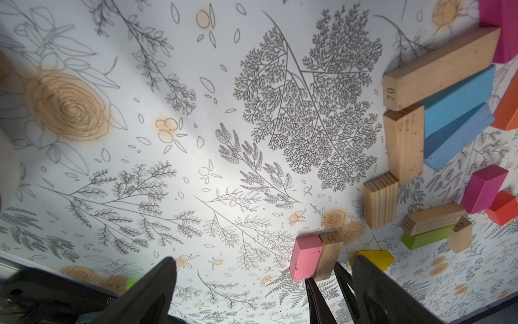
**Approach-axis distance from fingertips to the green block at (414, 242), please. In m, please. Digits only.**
0.111

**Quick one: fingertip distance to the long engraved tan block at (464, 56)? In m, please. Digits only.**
0.188

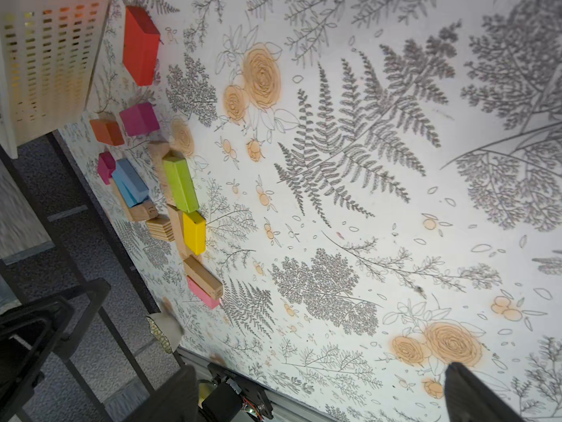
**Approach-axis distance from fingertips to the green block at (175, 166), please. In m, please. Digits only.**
0.243

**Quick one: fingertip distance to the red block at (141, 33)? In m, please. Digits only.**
0.311

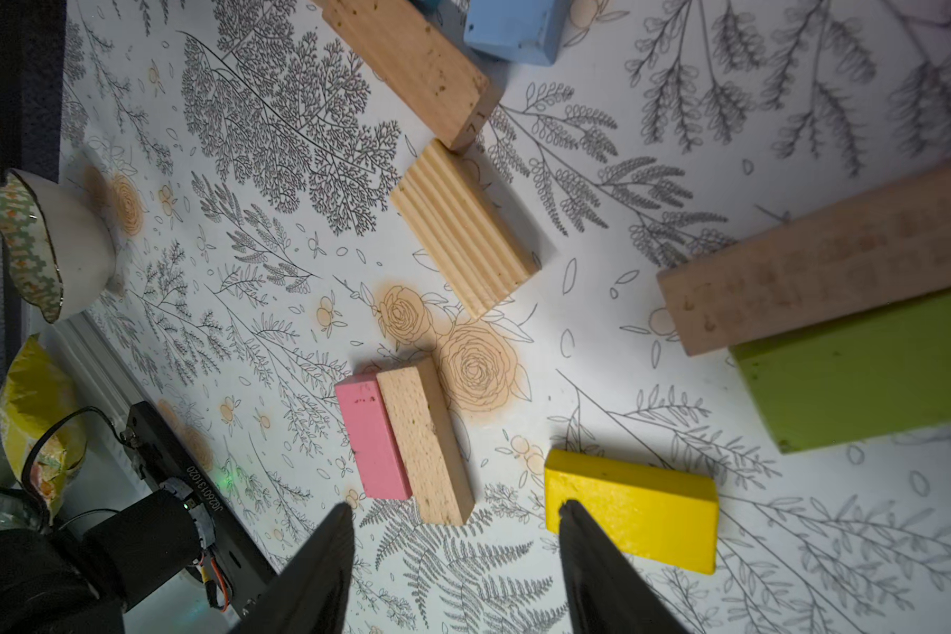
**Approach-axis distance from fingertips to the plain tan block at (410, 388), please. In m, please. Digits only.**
0.071

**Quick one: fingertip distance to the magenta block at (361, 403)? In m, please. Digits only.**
0.098

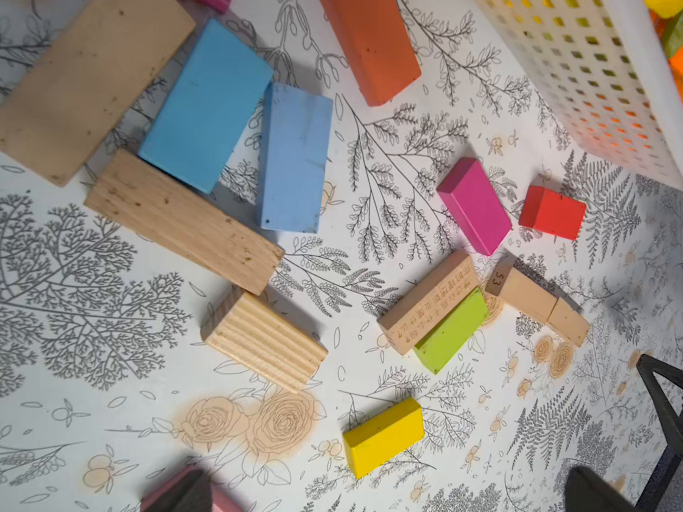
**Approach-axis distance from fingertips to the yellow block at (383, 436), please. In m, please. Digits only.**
0.114

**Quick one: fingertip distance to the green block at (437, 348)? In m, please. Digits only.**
0.162

